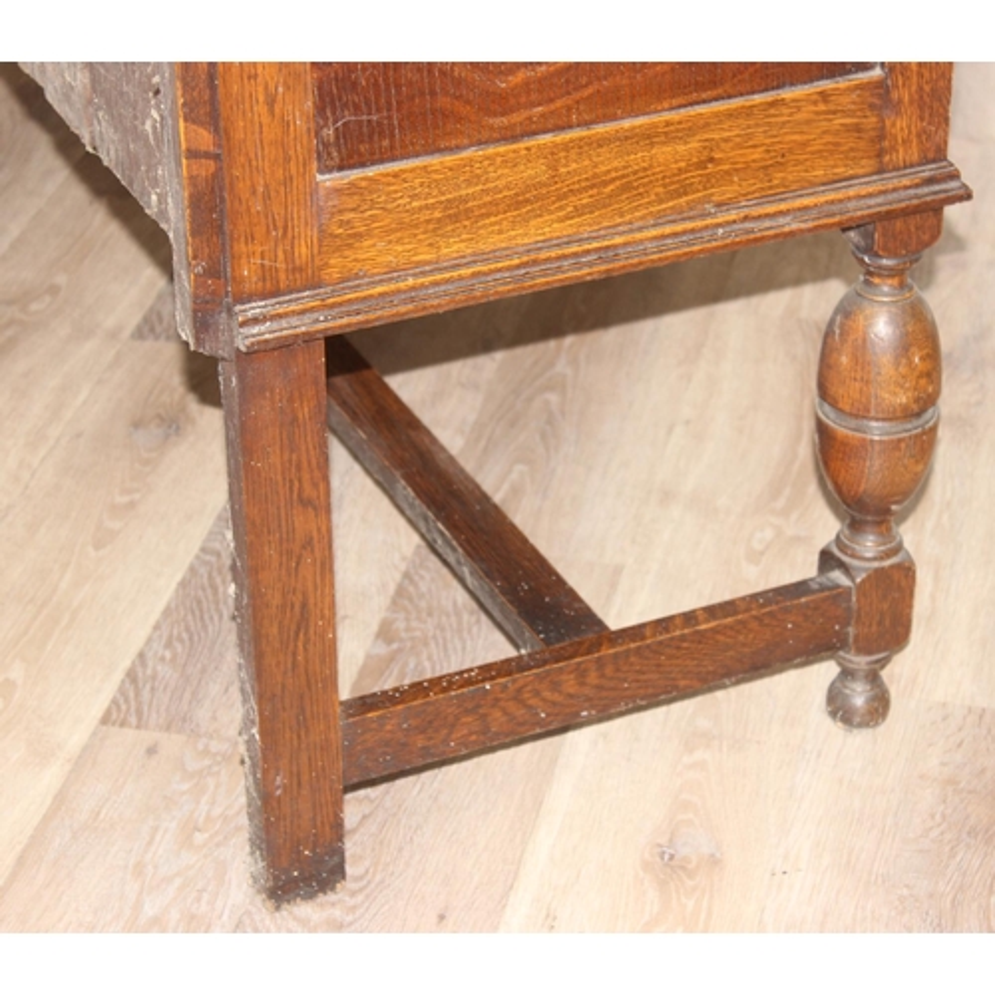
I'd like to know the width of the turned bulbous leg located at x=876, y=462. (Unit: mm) About 71 mm, judging by the image.
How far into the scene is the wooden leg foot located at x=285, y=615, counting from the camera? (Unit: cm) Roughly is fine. 194 cm or so.
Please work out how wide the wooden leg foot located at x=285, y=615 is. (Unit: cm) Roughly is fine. roughly 6 cm
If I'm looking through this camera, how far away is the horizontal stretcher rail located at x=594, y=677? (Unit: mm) Depth: 2073 mm.
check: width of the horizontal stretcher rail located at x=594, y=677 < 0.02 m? No
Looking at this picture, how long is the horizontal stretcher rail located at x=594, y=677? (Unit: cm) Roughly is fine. 35 cm end to end.
